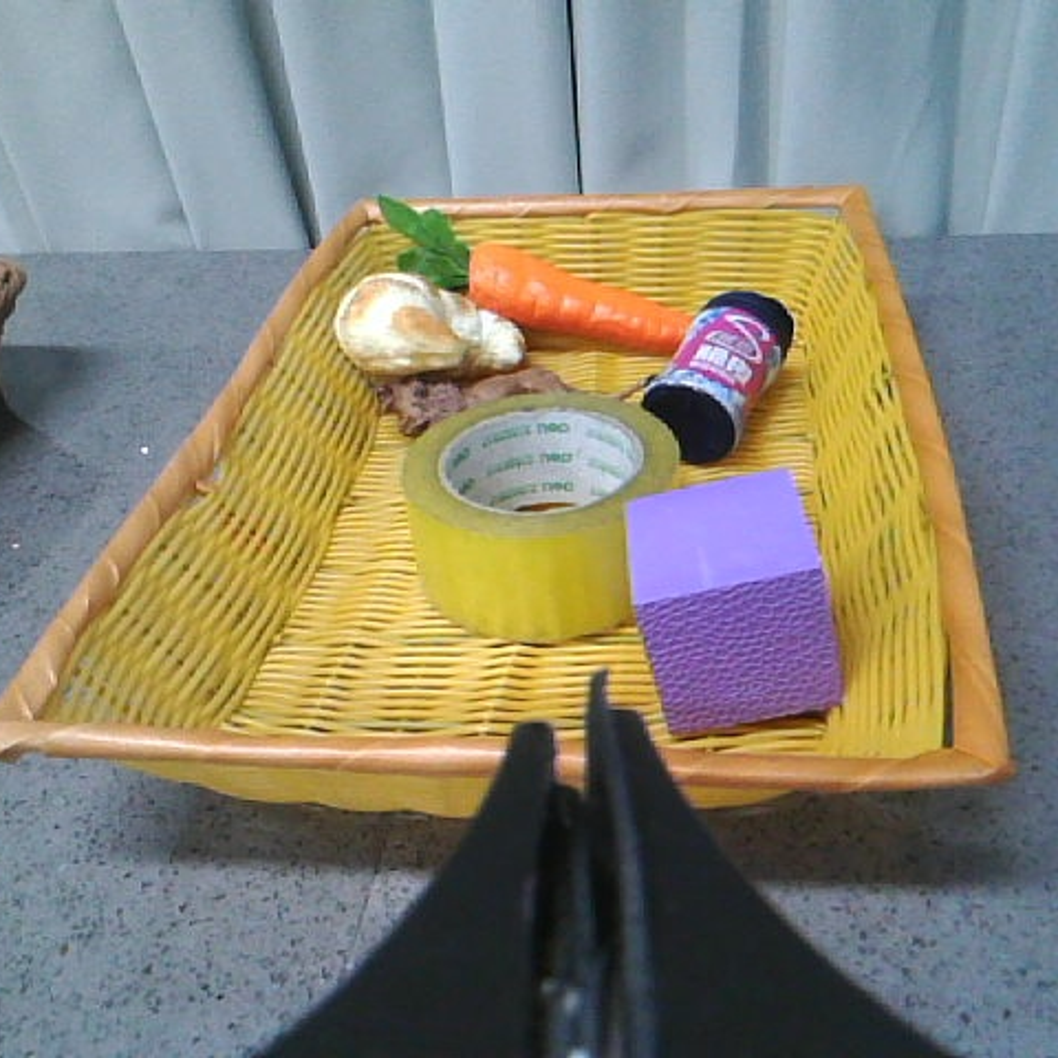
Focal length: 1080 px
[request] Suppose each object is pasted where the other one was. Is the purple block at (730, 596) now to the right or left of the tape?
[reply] left
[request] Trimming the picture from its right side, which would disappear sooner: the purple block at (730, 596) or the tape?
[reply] the purple block
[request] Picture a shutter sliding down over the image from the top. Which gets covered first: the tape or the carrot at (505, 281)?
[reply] the carrot
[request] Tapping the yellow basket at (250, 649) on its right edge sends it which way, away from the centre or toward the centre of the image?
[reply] away from the centre
